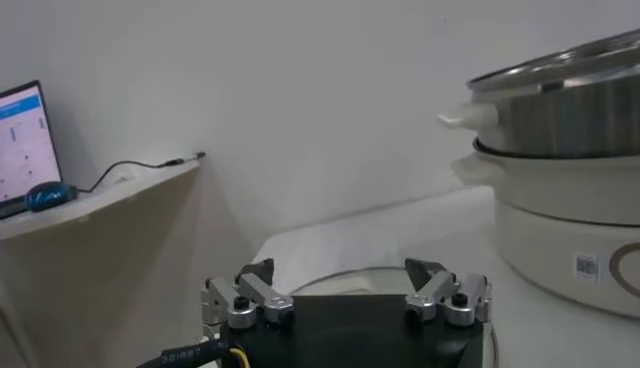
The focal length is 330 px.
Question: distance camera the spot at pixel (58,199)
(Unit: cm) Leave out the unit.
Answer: 49.9

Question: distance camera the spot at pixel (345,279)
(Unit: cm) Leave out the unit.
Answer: 46.3

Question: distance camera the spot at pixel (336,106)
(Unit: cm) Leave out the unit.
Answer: 66.3

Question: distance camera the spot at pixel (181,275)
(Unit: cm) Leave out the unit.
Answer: 81.6

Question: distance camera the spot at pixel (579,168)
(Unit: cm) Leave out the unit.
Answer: 25.2

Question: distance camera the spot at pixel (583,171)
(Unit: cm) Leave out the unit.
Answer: 25.3

